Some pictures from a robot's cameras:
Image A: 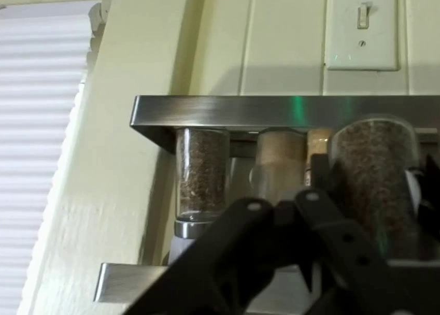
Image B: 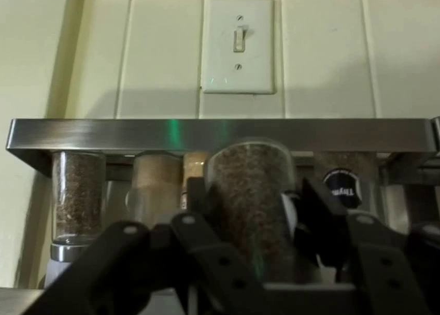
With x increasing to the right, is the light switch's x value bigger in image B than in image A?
no
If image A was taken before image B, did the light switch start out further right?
yes
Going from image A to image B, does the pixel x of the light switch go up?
no
